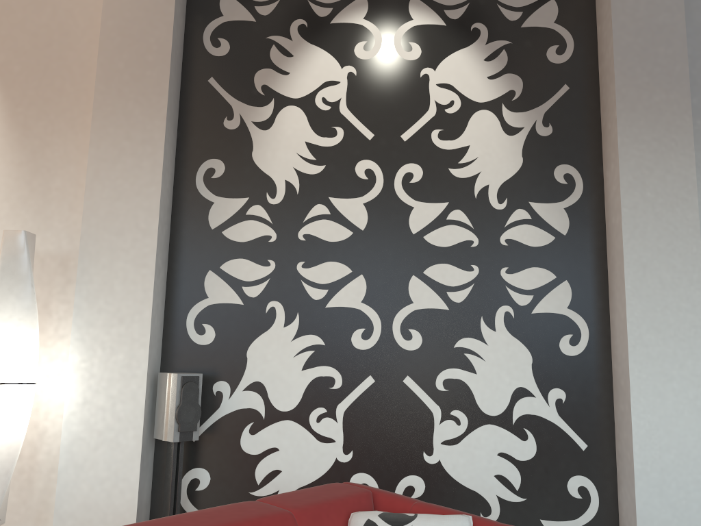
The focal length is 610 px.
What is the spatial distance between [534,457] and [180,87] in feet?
9.23

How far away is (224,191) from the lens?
3385 millimetres

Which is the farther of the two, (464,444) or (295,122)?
(295,122)

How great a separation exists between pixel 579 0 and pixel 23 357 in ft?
11.7

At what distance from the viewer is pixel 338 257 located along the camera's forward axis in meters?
3.32

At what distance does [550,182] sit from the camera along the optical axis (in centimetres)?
338

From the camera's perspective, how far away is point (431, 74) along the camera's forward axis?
3.49 m

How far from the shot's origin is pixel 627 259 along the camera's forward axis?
3.11m

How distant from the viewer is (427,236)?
3.34 metres

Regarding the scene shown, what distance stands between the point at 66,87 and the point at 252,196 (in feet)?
4.16

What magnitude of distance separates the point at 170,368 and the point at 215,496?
0.70 metres

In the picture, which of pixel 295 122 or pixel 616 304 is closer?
pixel 616 304

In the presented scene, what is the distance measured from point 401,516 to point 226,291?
1729 millimetres

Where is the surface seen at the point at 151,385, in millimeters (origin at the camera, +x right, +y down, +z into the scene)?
(-1016, 628, 3102)

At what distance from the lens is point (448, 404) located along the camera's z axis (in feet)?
10.5

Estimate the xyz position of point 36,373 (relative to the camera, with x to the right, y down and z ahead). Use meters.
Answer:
(-1.49, 0.52, 2.88)

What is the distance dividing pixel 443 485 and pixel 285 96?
90.0 inches

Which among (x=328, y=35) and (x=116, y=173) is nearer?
(x=116, y=173)

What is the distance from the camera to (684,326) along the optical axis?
3.05 meters

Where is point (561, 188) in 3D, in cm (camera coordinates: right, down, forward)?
(117, -41, 338)

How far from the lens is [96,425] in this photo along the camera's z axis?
2.99m
